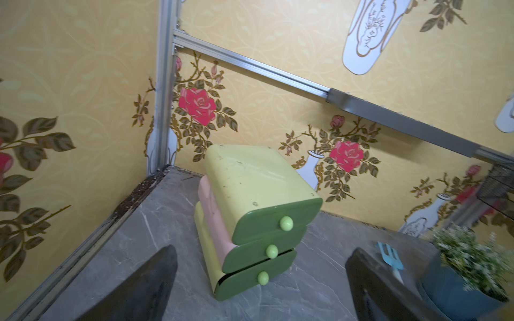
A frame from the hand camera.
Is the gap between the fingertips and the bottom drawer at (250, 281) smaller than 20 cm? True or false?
false
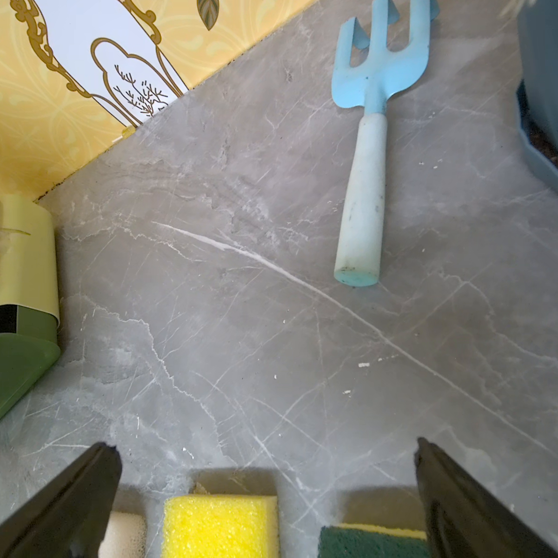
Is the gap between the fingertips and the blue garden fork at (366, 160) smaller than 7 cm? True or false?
false
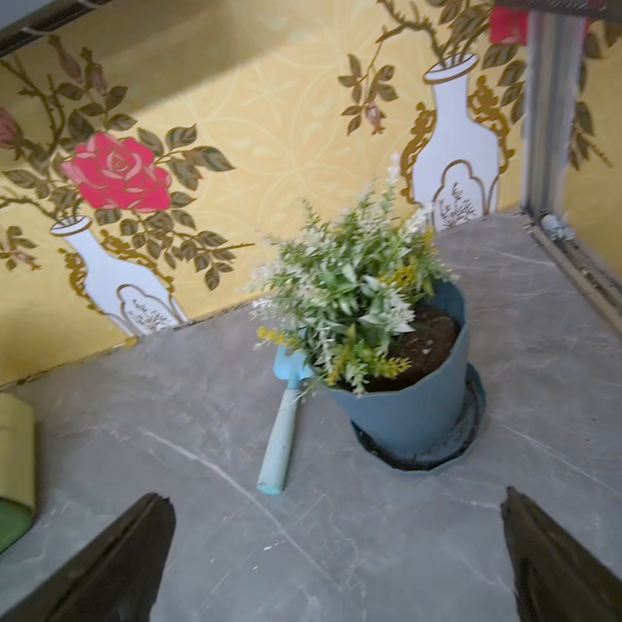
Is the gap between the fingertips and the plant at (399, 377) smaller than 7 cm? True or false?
false
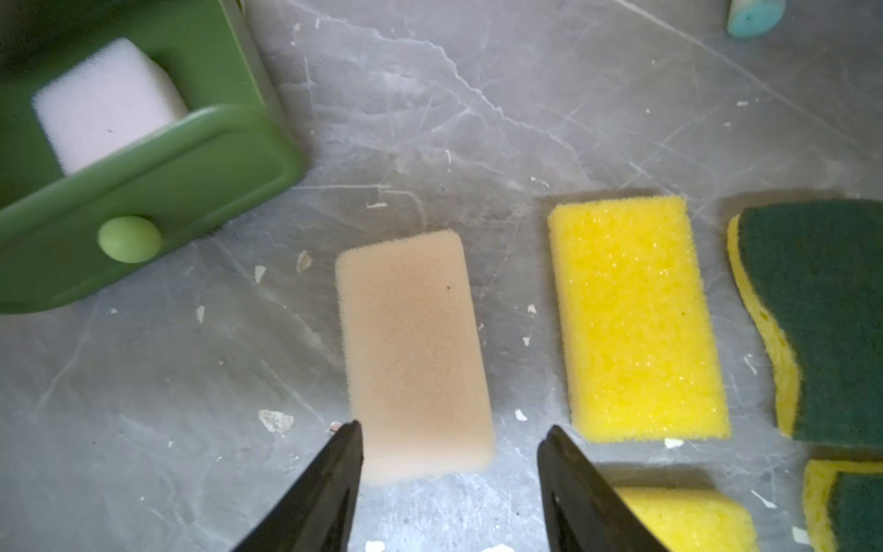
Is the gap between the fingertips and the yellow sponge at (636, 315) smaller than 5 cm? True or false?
false
